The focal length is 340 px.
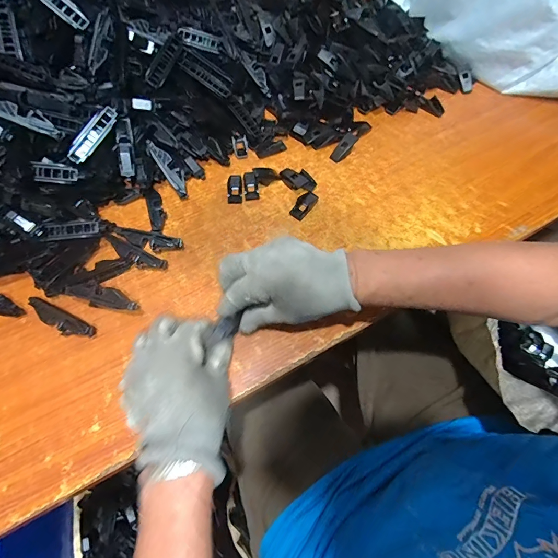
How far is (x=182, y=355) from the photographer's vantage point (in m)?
0.29

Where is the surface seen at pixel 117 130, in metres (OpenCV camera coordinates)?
(-0.195, -0.179, 0.415)

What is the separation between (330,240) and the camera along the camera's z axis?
41.8cm

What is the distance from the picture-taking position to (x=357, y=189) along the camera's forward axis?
1.470 ft

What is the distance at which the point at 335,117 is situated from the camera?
48.1 cm

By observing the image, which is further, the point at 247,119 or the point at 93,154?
the point at 247,119

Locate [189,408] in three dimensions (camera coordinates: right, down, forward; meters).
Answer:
(-0.070, 0.101, 0.268)

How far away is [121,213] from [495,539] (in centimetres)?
47.2

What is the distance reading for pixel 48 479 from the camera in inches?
12.26

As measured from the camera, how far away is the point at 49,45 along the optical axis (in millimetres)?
386

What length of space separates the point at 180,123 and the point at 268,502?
475mm

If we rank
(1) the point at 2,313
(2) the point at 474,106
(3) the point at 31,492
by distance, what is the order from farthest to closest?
(2) the point at 474,106
(1) the point at 2,313
(3) the point at 31,492

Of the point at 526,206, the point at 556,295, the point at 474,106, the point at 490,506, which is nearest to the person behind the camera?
the point at 490,506

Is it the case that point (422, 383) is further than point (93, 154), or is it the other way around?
point (422, 383)

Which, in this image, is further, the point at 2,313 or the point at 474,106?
the point at 474,106

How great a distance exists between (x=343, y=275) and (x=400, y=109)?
1.082 feet

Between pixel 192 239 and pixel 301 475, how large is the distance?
0.30 metres

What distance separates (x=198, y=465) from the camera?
26.1cm

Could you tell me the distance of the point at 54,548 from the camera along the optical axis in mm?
655

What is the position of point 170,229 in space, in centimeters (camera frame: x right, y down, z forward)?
(-13.3, -6.0, 42.1)

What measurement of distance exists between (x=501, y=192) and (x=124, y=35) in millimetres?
510

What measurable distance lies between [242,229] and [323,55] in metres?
0.27

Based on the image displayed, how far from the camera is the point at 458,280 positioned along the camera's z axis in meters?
0.30
